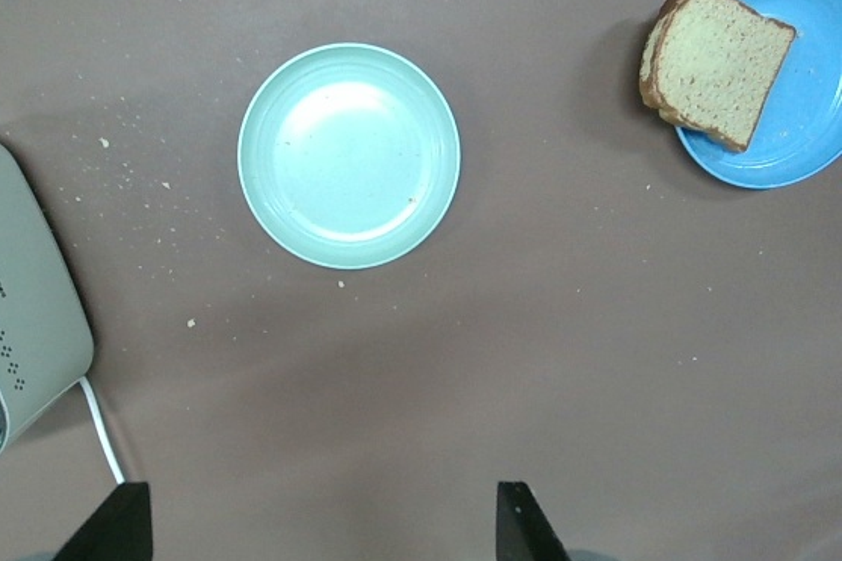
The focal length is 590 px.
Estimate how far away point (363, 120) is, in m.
0.53
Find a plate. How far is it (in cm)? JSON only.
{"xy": [800, 115], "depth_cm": 54.8}
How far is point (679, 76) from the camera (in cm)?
49.1
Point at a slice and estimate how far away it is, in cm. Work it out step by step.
Position in the image: (717, 62)
Edge pixels: (682, 126), (737, 0)
Size in the image = √((737 − 682)² + (126 − 0)²) = 137 px
Actual size ≈ 11.0 cm
Distance = focal length × actual size / size in the image = 590 × 11.0 / 137 = 47.4 cm
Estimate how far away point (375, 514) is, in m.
0.63
